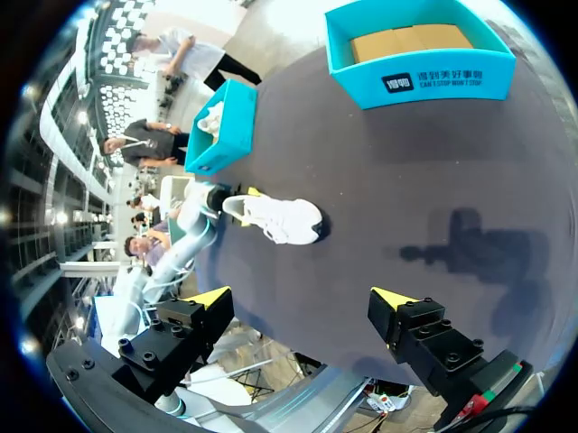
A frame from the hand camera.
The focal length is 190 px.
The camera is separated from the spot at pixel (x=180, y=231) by 1403 millimeters.
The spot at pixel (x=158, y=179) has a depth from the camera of 6439 millimeters.
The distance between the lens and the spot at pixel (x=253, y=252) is 607 millimeters.
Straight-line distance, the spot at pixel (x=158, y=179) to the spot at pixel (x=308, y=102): 8799 millimeters.
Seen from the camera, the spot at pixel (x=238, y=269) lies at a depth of 666 millimeters.
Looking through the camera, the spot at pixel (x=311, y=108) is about 465 millimeters away.
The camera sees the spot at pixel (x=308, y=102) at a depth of 471 millimeters.
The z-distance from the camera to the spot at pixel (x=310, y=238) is 405 millimeters.
